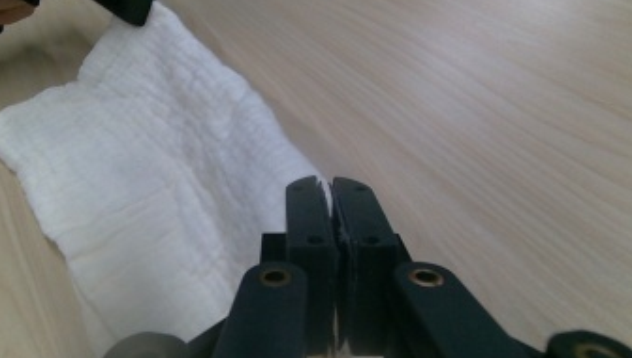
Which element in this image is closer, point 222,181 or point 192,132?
point 222,181

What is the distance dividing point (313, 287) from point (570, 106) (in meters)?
0.243

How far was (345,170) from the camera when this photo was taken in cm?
23.1

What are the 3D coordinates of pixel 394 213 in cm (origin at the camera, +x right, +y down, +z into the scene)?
(3.9, 1.8, 21.1)

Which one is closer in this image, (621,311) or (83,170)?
(621,311)

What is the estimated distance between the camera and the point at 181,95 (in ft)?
0.803

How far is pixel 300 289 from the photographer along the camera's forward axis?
2.61 inches

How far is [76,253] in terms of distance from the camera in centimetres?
19.5

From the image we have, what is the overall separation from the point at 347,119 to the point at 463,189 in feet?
0.266

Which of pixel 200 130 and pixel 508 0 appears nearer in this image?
pixel 200 130

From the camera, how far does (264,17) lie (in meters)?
0.341

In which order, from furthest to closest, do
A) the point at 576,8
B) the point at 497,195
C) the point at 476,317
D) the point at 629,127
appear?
the point at 576,8, the point at 629,127, the point at 497,195, the point at 476,317

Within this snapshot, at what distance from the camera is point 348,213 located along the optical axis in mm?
87

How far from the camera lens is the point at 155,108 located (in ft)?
0.827

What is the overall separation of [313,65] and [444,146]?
113 millimetres

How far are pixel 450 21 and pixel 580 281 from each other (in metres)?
0.215

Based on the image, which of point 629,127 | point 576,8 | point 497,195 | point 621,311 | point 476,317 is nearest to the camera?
point 476,317

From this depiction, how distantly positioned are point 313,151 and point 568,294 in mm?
141

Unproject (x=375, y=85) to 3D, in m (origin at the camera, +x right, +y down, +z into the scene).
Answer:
(0.039, -0.062, 0.277)

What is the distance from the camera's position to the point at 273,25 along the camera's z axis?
0.333m

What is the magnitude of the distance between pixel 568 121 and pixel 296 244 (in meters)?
0.232

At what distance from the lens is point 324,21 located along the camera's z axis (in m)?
0.331

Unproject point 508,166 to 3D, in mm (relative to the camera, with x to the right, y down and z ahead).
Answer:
(104, -7, 228)
